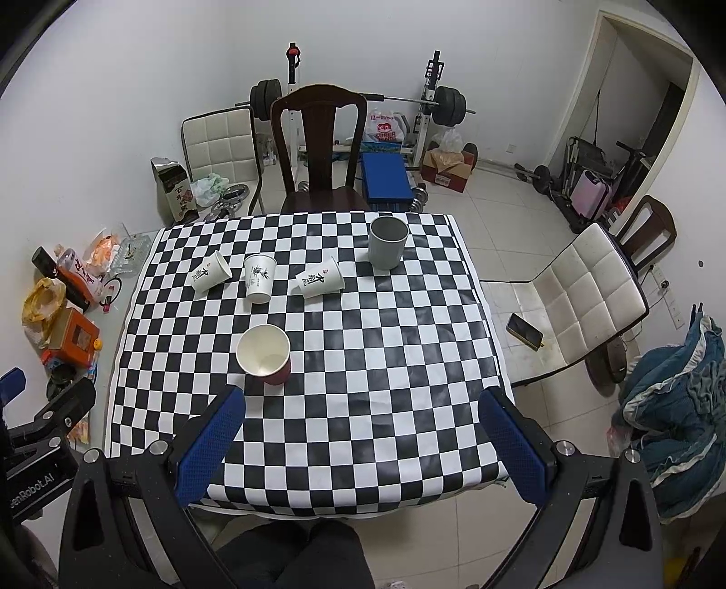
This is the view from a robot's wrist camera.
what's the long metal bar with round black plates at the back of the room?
a barbell

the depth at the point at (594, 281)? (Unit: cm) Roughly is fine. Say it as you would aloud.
Seventy-five centimetres

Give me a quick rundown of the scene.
A table with a black-and-white checkered cloth has several cups on it, some of them tipped over. Chairs stand around the table, with a barbell on a rack against the back wall. Robot arms with blue pads reach in from the near side.

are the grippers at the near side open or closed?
The blue-padded jaws are spread wide open.

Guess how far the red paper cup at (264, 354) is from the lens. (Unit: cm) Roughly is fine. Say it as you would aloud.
Forty-four centimetres

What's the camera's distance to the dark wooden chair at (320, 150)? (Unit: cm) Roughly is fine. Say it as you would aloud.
One hundred thirteen centimetres

